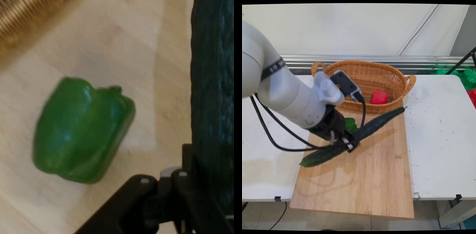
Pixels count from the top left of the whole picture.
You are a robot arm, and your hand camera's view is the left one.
Operator: Could you estimate how far the cucumber near (223, 83) is from the camera? Tell me briefly.
Robot: 14.3 centimeters from the camera.
Operator: Could you tell me whether the pepper near (79, 130) would fit into a gap 10 centimeters wide?
Robot: yes
Operator: I'd like the distance from the camera to the pepper near (79, 130). Answer in a sentence.
Robot: It's roughly 25.2 centimeters from the lens.
Operator: Compute the norm of the vector from the cucumber near (223, 83) to the pepper near (79, 130). Tell me briefly.
Robot: Somewhere around 14.3 centimeters.
